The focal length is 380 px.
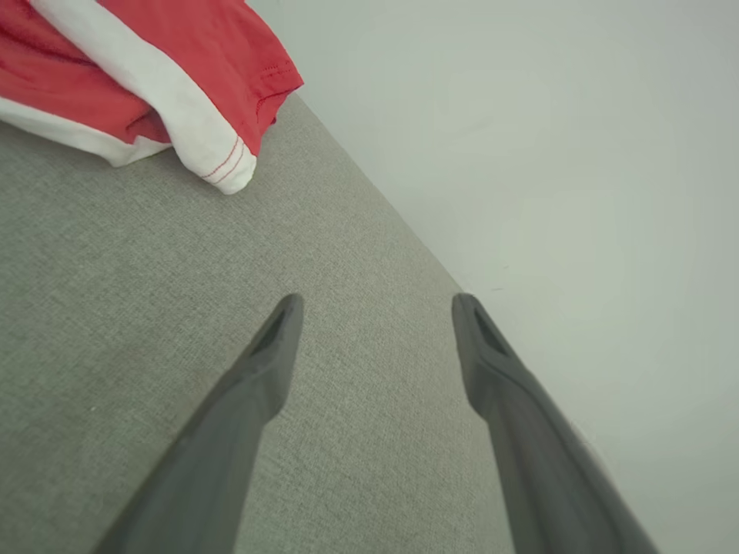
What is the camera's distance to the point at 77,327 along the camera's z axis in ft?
0.442

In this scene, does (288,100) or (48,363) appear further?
(288,100)

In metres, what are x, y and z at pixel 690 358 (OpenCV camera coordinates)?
(0.580, 0.147, 0.663)

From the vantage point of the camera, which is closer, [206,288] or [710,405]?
[206,288]

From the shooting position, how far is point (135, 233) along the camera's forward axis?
0.165m

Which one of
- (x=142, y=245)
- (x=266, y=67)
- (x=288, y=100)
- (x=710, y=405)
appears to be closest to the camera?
(x=142, y=245)

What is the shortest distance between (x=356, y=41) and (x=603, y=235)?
0.459 metres

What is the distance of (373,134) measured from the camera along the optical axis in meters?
0.545

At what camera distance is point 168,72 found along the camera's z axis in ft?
0.551

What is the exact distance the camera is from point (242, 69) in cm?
23.0

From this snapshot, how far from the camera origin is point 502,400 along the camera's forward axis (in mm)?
73

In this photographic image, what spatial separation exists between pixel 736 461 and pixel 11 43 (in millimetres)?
1242

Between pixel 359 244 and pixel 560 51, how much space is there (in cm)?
38.8

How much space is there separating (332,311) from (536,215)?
0.452 meters

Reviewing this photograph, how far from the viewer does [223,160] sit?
192mm

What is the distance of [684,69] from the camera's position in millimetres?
439

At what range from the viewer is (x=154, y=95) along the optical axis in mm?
163

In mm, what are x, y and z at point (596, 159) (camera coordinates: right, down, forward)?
(317, -164, 513)

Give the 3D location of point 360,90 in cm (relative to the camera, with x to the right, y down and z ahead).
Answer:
(-1.3, -26.1, 51.6)

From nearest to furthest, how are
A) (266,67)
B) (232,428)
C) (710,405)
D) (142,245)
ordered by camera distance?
1. (232,428)
2. (142,245)
3. (266,67)
4. (710,405)

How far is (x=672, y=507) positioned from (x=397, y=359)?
1.100 m

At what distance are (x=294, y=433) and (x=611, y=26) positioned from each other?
55.7 centimetres

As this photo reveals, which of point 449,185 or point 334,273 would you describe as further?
point 449,185
